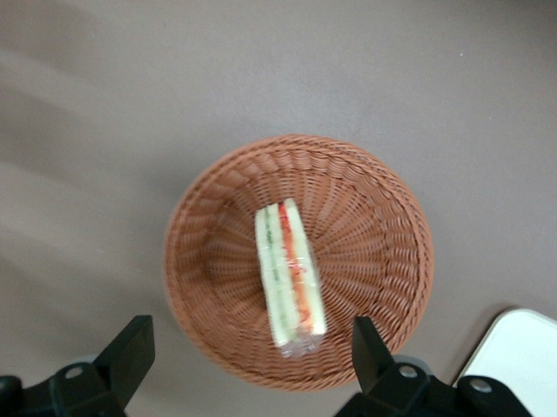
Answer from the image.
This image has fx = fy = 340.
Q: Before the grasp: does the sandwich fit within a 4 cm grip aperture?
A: No
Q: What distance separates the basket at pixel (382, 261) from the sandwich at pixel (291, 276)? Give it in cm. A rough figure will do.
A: 14
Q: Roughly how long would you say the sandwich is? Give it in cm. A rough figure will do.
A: 15
